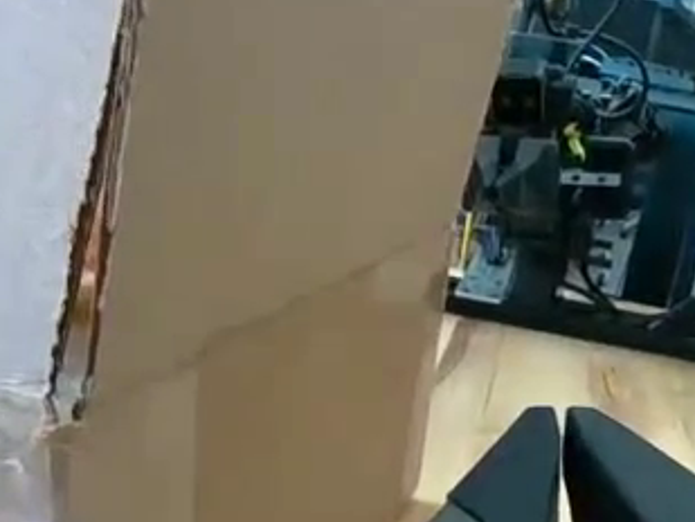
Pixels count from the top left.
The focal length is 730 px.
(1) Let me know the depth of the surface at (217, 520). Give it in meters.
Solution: 0.24 m.
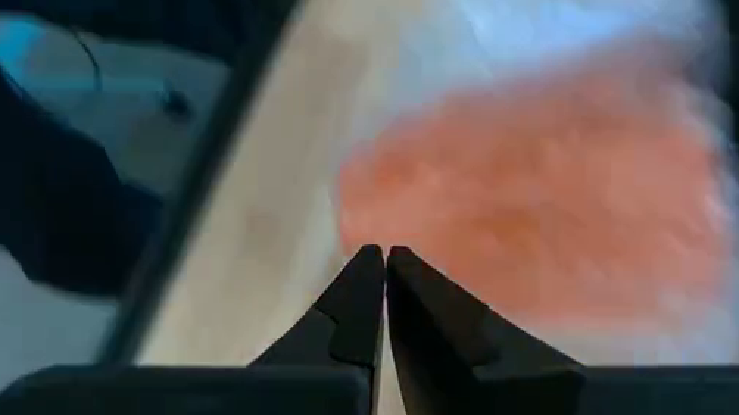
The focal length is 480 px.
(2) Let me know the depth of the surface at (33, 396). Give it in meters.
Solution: 0.03 m.
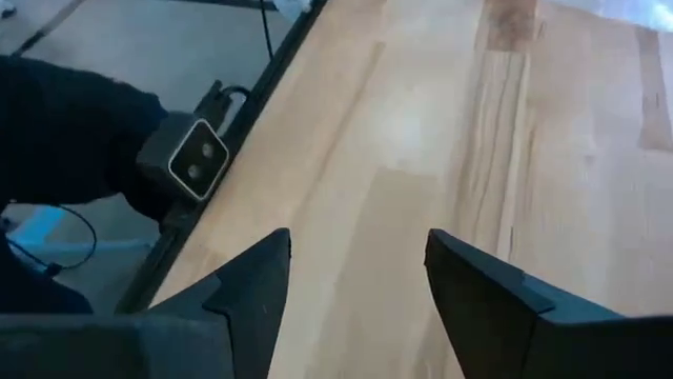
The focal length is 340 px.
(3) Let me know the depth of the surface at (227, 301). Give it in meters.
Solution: 0.06 m.
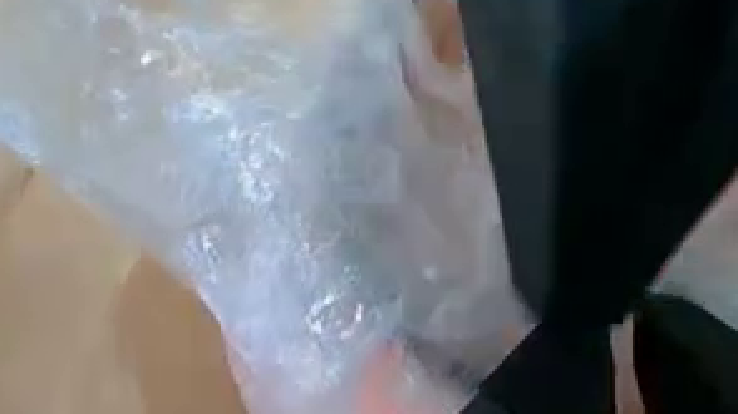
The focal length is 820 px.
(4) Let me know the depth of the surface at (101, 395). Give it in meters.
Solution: 0.20 m.
